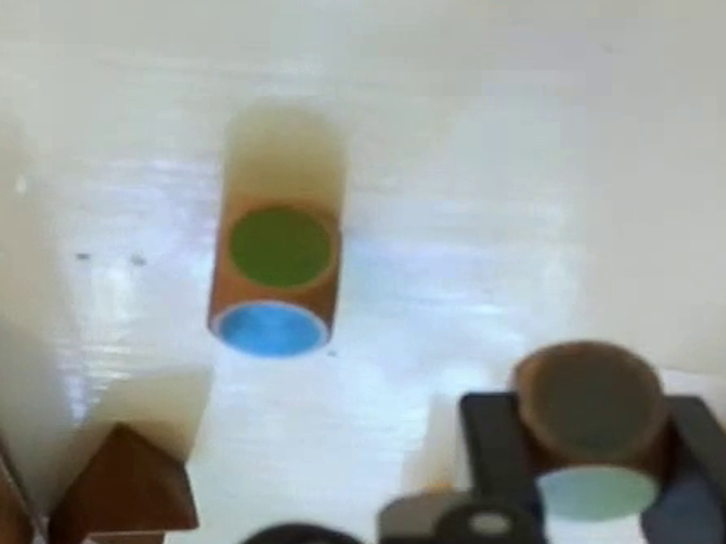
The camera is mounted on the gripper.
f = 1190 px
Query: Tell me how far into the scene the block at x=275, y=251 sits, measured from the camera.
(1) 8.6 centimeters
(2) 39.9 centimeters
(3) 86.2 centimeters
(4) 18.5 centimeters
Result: (4)
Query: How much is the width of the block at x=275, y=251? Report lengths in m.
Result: 0.019 meters
